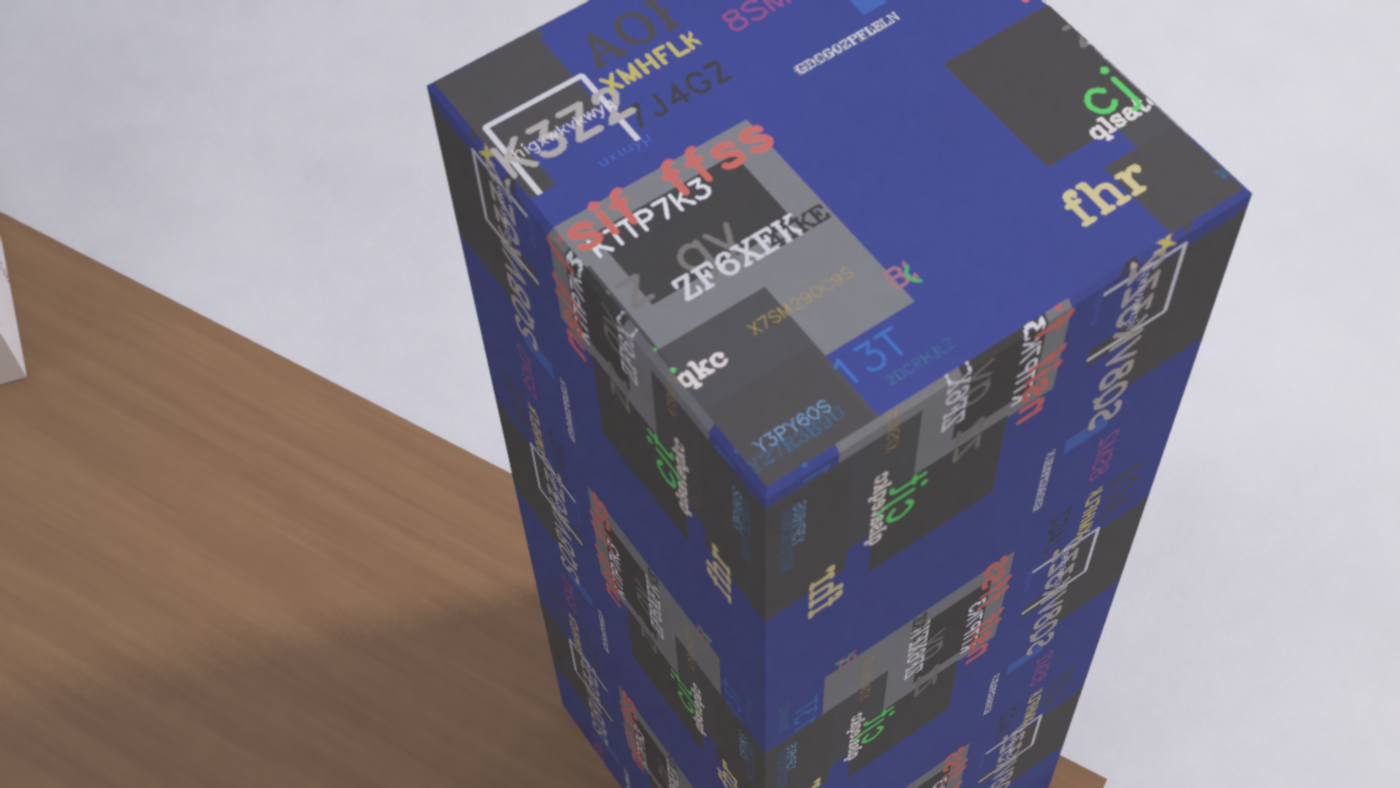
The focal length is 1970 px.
Is the surface at (x=1309, y=348) more distant from the camera than 700 mm? True or false? -> False.
Estimate the distance from the camera to the box seen at (x=829, y=370). Use millimetres. -> About 219 mm.
Which is farther from the spot the photo was taken from, the surface at (x=1153, y=393) or the surface at (x=625, y=711)? -> The surface at (x=625, y=711).
Compute the depth difference, the surface at (x=267, y=288) minus the surface at (x=519, y=247). Use millimetres. -> About 224 mm.
Which sits further from the lens, the surface at (x=912, y=694) or the surface at (x=97, y=57)? -> The surface at (x=97, y=57).
how far the surface at (x=1153, y=393) from the surface at (x=1309, y=348)
Use millimetres. -> About 207 mm.
